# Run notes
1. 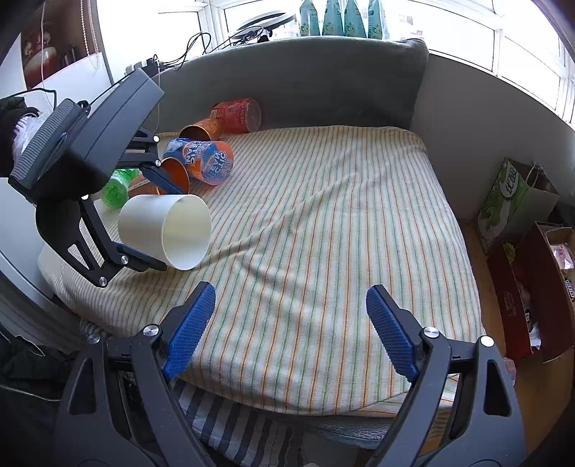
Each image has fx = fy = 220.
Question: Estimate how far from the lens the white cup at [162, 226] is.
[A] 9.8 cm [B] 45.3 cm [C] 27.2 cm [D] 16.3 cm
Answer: D

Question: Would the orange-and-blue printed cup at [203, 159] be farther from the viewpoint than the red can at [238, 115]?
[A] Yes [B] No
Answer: B

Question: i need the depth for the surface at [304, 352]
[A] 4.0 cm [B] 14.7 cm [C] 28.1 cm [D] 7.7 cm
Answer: B

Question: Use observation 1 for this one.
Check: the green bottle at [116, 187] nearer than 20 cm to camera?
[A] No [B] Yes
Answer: A

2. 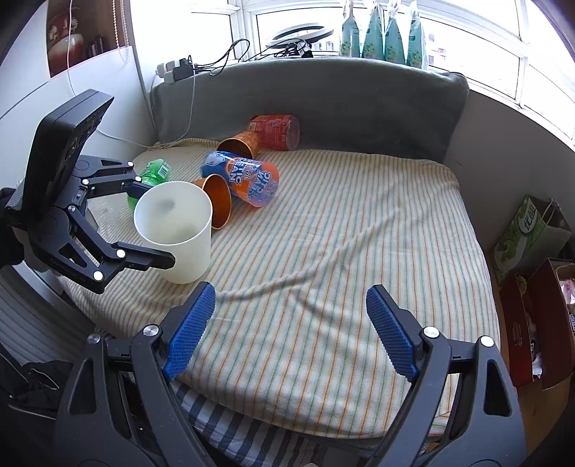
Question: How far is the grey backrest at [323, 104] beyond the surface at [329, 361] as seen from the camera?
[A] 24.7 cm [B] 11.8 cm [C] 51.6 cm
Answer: A

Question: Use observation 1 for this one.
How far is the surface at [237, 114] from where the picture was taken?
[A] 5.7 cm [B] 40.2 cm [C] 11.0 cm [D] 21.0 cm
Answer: B

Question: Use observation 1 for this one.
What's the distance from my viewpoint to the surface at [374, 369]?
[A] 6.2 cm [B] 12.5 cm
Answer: B

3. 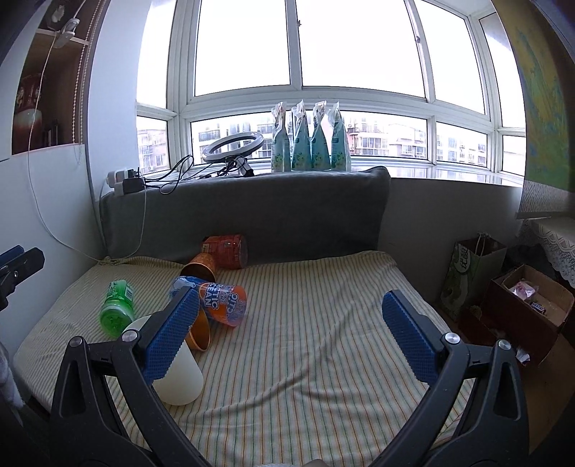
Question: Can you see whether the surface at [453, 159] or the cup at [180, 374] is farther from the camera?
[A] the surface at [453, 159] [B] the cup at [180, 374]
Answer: A

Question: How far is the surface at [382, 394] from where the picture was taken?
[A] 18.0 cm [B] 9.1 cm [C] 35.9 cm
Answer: A

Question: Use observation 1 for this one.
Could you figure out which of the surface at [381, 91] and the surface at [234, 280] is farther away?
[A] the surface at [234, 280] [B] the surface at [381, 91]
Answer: B

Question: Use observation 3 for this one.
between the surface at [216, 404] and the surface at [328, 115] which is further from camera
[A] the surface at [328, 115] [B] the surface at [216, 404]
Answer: A

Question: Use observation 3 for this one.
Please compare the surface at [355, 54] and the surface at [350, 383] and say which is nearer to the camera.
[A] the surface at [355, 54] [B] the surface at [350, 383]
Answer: B

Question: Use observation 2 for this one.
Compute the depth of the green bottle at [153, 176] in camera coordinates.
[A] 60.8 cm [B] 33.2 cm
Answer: B

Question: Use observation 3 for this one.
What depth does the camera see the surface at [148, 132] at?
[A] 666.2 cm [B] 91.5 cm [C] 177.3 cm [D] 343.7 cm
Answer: B

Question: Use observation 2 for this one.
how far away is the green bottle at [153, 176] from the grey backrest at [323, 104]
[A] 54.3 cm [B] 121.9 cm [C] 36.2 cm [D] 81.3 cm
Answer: C

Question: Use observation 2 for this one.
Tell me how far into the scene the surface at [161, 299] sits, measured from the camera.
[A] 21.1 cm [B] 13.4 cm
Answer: A

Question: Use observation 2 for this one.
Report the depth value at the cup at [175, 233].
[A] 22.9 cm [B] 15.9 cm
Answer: A

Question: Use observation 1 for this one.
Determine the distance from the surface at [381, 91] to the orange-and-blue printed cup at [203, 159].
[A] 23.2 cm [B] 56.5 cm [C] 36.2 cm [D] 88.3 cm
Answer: C

